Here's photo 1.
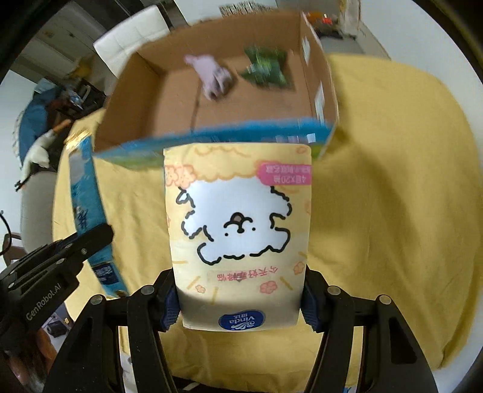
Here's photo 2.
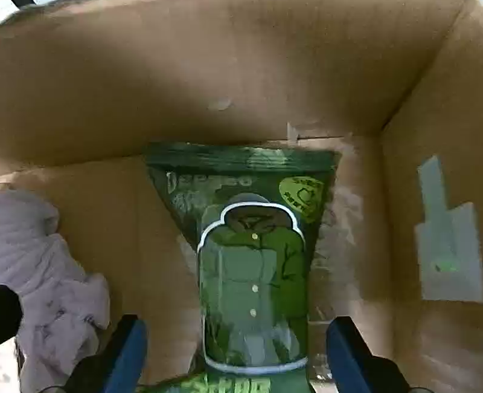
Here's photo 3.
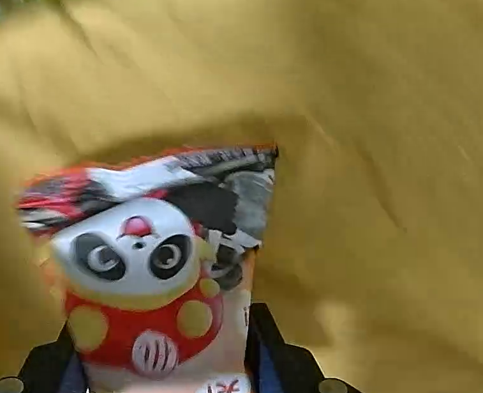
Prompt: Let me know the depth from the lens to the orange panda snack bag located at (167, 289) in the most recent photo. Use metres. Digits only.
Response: 0.095

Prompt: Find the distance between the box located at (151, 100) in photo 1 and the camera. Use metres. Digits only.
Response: 0.319

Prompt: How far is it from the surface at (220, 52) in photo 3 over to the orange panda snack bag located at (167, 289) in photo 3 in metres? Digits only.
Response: 0.078

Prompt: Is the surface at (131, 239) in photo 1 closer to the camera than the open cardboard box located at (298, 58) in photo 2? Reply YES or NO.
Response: NO

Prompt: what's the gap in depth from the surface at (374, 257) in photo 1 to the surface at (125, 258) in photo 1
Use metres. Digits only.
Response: 0.111

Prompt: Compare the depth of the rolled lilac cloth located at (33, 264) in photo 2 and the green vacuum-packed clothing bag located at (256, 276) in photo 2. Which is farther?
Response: rolled lilac cloth

